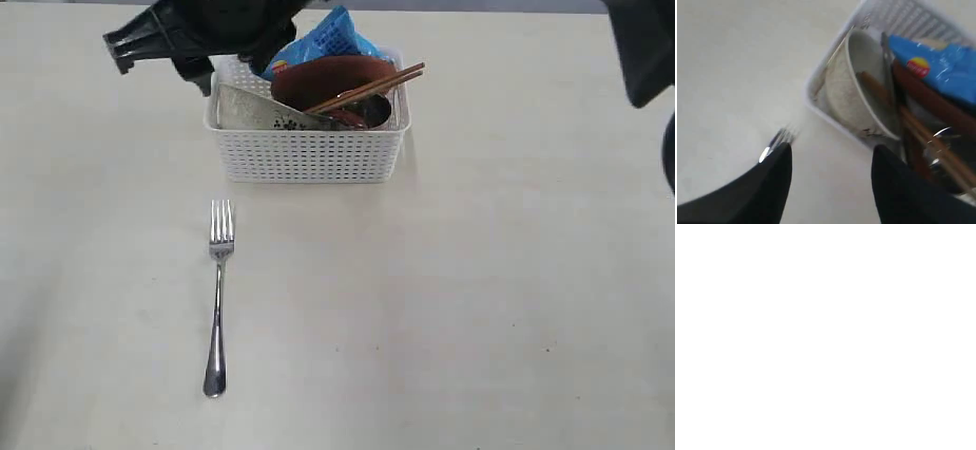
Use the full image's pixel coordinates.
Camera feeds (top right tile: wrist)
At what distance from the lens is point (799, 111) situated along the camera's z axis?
0.988 feet

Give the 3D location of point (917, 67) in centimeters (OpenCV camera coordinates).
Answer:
(8.2, -3.3, 20.7)

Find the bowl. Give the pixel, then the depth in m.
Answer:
(857, 89), 0.204 m

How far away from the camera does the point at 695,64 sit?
295 mm

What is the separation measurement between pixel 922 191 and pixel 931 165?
0.17 meters

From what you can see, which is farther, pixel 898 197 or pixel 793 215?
pixel 793 215

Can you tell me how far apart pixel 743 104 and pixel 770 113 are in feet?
0.12

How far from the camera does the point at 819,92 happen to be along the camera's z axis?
30.1 cm

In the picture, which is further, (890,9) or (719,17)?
(719,17)

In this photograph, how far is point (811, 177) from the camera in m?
0.30

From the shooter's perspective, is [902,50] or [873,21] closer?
[902,50]

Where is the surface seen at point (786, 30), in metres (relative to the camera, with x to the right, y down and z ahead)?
(-0.053, -0.096, 0.304)

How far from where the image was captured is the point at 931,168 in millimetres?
223

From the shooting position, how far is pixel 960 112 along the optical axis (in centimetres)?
18.4

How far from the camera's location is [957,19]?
1.033ft

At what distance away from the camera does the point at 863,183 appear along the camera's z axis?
304mm

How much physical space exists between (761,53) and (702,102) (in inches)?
3.81

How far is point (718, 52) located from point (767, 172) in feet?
0.85
